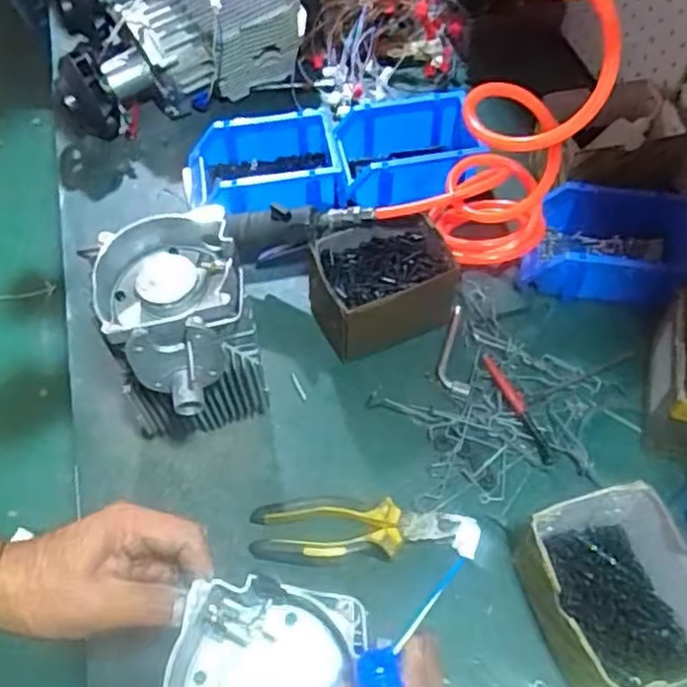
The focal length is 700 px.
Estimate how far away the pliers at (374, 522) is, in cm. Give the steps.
Edge pixels: (250, 543), (453, 535)
True span across the view ≈ 18.7 cm
Apparent span = √((453 − 250)² + (543 − 535)²) = 203 px
Depth = focal length × true span ÷ apparent span = 700 × 18.7 ÷ 203 = 64.5 cm
